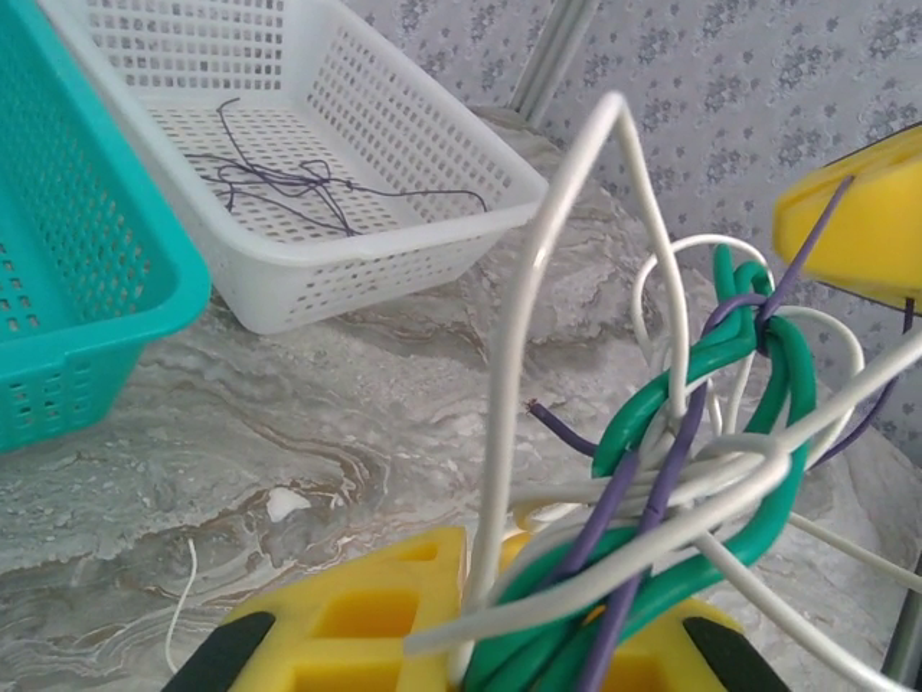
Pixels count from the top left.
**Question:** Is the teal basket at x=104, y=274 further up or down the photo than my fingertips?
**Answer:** Up

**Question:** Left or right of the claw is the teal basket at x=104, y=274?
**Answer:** Left

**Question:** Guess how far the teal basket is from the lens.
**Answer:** 28 centimeters

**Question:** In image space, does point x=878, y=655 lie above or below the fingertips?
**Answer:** Below

